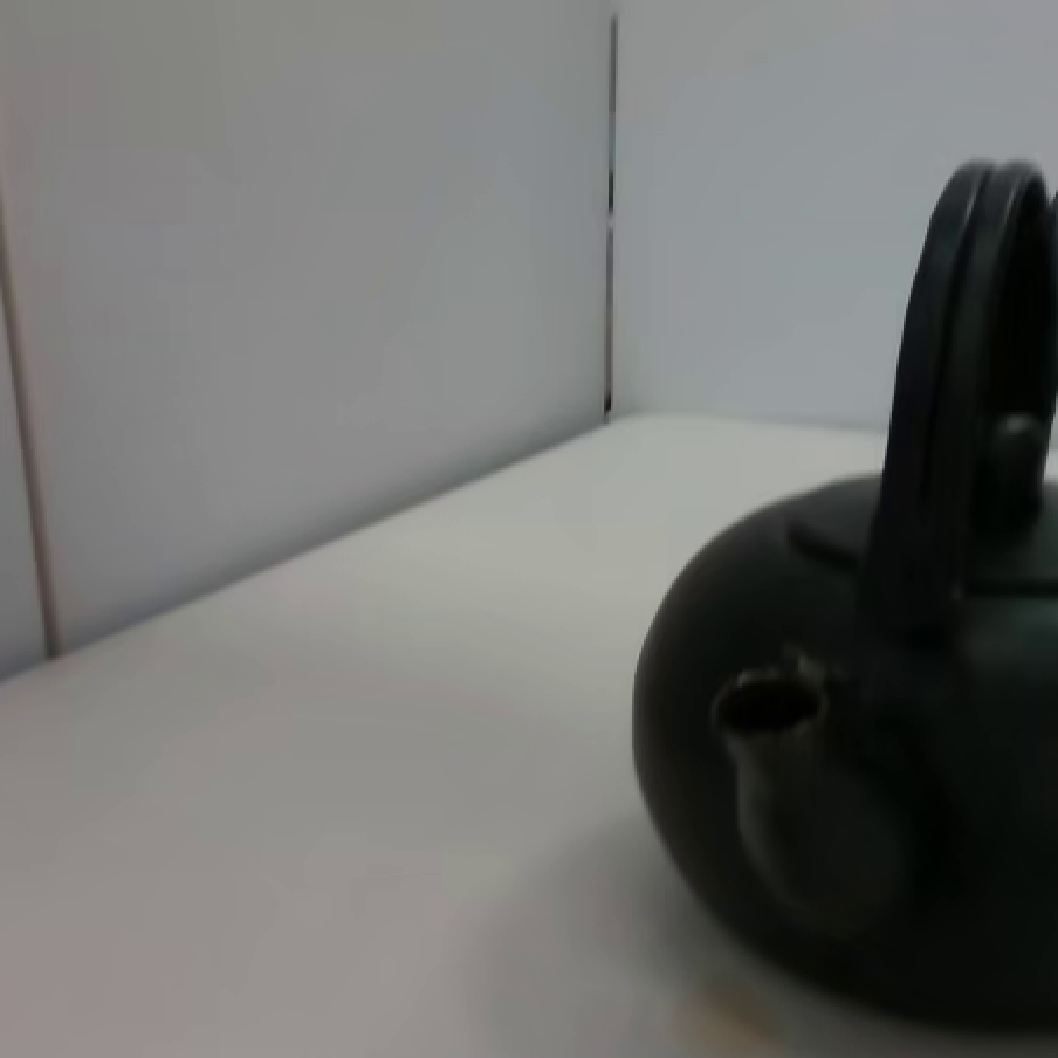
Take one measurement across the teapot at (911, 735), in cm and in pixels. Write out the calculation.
Real size ≈ 13.2 cm
Endpoints: (911, 291), (911, 1017)
Size in the image = 1017 − 291 = 726 px
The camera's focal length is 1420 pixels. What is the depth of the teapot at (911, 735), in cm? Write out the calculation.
Distance from the camera = focal length × real size / size in the image = 1420 × 13.2 / 726 = 25.8 cm
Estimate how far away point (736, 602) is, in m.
0.279
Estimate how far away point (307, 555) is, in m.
0.575
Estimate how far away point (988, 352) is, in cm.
24.4
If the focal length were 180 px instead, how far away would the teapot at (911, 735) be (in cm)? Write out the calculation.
Distance from the camera = focal length × real size / size in the image = 180 × 13.2 / 726 = 3.3 cm
